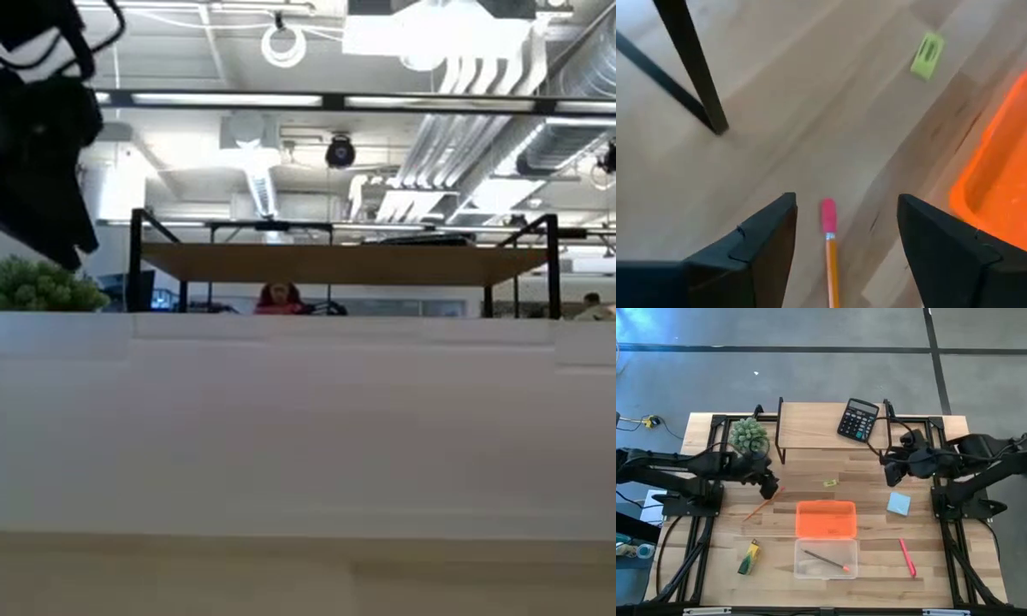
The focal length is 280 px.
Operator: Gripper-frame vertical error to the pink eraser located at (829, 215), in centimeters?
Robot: 5.7 cm down
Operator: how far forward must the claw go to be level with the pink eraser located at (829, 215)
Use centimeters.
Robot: 8.8 cm
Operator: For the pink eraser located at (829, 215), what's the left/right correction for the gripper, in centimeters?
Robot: 0.9 cm to the left
